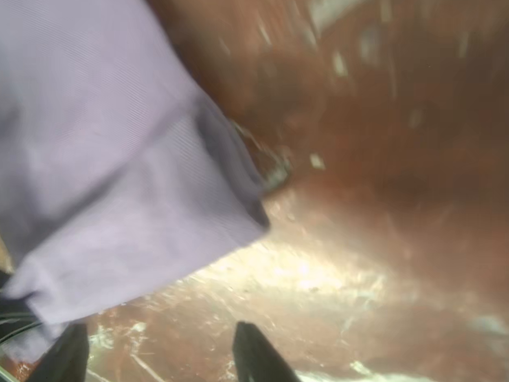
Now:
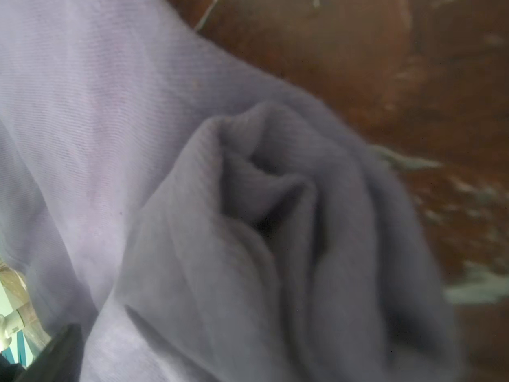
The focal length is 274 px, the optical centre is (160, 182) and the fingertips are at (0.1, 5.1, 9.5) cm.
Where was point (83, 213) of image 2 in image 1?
[58, 130]
